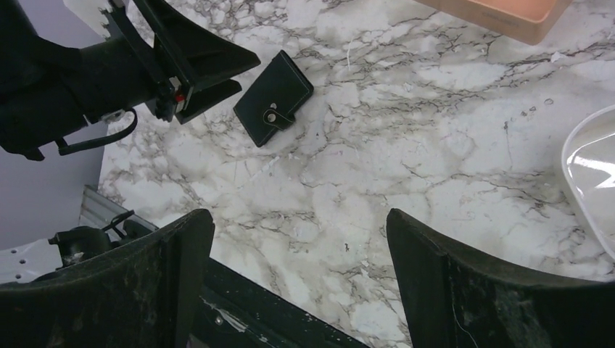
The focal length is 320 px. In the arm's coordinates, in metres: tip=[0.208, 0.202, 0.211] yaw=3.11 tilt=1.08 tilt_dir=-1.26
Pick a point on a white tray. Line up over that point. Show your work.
White tray: at (586, 161)
Going straight down, the gripper lands at: (411, 212)
Error right in the picture ~ 0.138 m
Error up in the picture ~ 0.039 m
Picture right, in the arm's axes = (cos(yaw), sin(yaw)) = (cos(3.11), sin(3.11)) = (-1.000, 0.032)
Picture up, in the arm's axes = (-sin(yaw), cos(yaw)) = (-0.032, -1.000)
Move = error right * picture right + error up * picture up = 0.138 * (-1.000, 0.032) + 0.039 * (-0.032, -1.000) = (-0.139, -0.035) m
Target = tip + move = (0.208, 0.202) + (-0.139, -0.035) = (0.069, 0.167) m
Distance to move = sqrt((-0.139)**2 + (-0.035)**2) = 0.143 m
Lined up before moving (within 0.02 m)? 0.143 >= 0.02, so no
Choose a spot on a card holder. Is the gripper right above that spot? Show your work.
Card holder: at (281, 90)
Going straight down, the gripper lands at: (411, 212)
Error right in the picture ~ -0.148 m
Error up in the picture ~ 0.150 m
Picture right, in the arm's axes = (cos(yaw), sin(yaw)) = (cos(3.11), sin(3.11)) = (-1.000, 0.032)
Picture up, in the arm's axes = (-sin(yaw), cos(yaw)) = (-0.032, -1.000)
Move = error right * picture right + error up * picture up = -0.148 * (-1.000, 0.032) + 0.150 * (-0.032, -1.000) = (0.143, -0.155) m
Target = tip + move = (0.208, 0.202) + (0.143, -0.155) = (0.351, 0.047) m
Distance to move = sqrt(0.143**2 + (-0.155)**2) = 0.211 m
Lined up (within 0.02 m)? 0.211 >= 0.02, so no
